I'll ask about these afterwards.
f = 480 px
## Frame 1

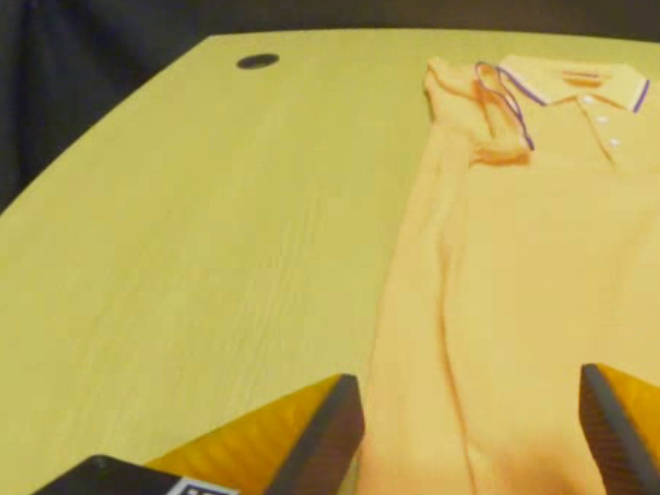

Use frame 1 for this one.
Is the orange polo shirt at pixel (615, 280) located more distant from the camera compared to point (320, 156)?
nope
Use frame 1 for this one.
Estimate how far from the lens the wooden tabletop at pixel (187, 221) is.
roughly 342 mm
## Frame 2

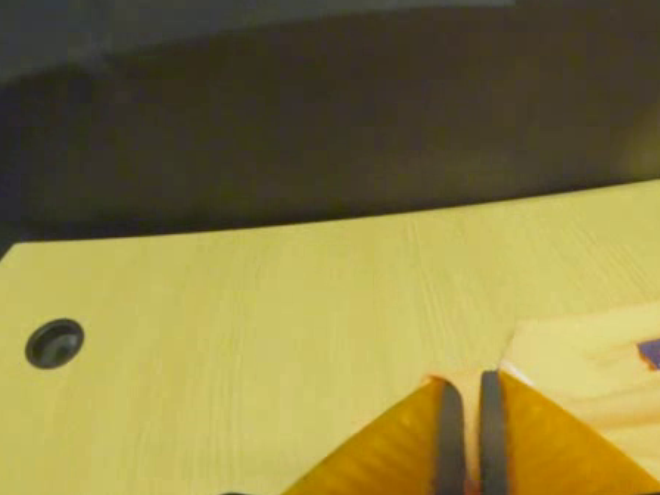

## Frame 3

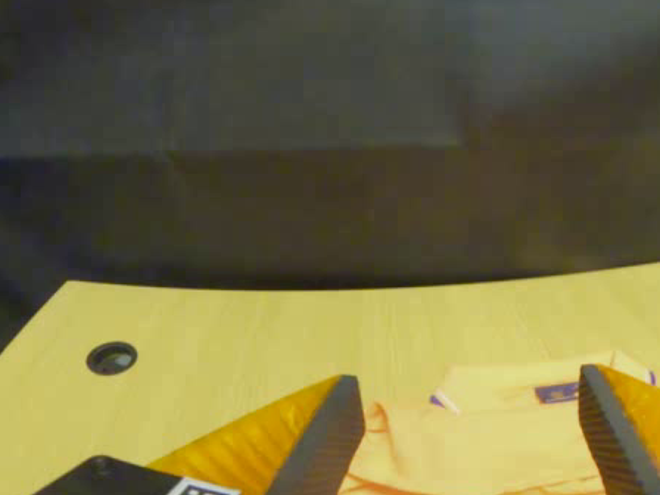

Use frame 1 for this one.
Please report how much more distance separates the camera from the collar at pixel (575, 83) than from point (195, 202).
roughly 75 mm
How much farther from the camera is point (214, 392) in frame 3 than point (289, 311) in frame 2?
84 mm
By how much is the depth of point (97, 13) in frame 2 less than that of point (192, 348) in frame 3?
152 mm
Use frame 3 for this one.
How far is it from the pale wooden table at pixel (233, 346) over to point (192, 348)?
roughly 43 mm
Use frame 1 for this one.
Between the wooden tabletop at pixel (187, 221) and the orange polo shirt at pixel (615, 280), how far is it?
roughly 293 mm
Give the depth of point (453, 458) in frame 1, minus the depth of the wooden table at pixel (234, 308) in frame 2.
-131 mm
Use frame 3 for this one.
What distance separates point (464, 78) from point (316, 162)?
roughly 174 mm
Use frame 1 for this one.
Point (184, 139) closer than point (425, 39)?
yep
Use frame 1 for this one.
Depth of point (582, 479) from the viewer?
roughly 163 mm
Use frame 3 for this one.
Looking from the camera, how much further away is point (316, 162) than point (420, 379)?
roughly 74 mm
